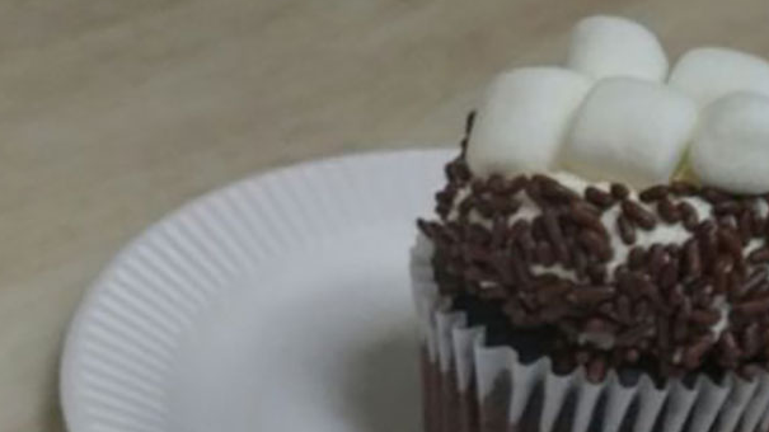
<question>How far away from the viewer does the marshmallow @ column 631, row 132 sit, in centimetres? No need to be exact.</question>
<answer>40cm.</answer>
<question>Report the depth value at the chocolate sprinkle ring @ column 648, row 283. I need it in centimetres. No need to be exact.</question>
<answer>40cm.</answer>
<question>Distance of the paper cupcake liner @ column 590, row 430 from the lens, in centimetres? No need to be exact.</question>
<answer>42cm.</answer>
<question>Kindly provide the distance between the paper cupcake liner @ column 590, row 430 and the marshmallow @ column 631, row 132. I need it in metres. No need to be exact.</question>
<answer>0.05m.</answer>
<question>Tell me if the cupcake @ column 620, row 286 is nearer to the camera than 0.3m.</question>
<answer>No.</answer>
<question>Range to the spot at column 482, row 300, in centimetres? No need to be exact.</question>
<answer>42cm.</answer>
